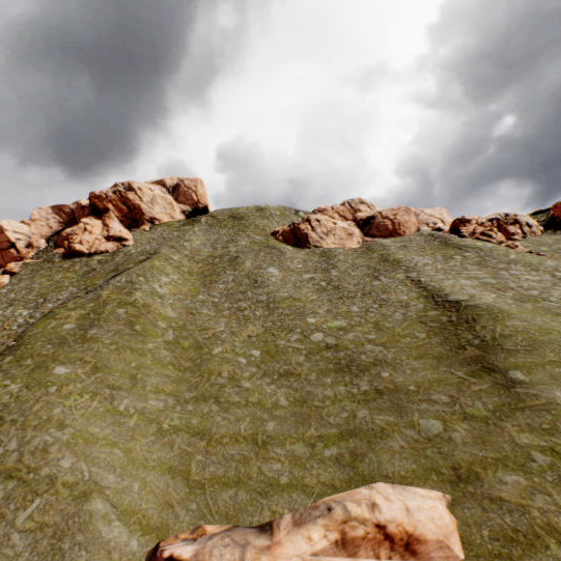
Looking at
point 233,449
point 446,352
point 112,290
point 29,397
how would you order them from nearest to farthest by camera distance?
1. point 233,449
2. point 29,397
3. point 446,352
4. point 112,290

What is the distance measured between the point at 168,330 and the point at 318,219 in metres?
38.6

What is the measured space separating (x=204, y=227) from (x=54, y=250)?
29.1 metres

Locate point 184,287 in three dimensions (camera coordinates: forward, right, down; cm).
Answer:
(4154, -1227, 99)

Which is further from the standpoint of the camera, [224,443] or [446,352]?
[446,352]

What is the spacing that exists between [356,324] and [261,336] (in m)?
8.86

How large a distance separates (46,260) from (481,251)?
70.6 meters

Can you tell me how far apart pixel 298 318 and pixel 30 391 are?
22.1 metres

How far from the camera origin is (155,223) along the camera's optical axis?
72.2 m

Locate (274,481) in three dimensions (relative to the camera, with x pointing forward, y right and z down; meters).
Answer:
(16.07, -0.34, 10.06)

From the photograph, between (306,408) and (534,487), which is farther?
(306,408)

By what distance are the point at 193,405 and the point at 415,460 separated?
1386cm

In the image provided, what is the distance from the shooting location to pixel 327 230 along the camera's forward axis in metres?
59.9

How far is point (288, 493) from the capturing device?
1538 cm

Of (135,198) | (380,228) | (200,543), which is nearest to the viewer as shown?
(200,543)

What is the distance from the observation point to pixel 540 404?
17.4 metres

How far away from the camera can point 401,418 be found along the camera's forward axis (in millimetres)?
18799

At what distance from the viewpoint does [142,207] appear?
70.7 metres

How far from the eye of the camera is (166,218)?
7356cm

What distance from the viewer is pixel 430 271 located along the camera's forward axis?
38.4 meters

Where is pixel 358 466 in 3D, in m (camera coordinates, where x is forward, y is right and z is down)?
(16.35, 3.87, 9.34)

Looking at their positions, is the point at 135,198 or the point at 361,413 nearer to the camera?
the point at 361,413

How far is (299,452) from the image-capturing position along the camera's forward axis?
17825 mm
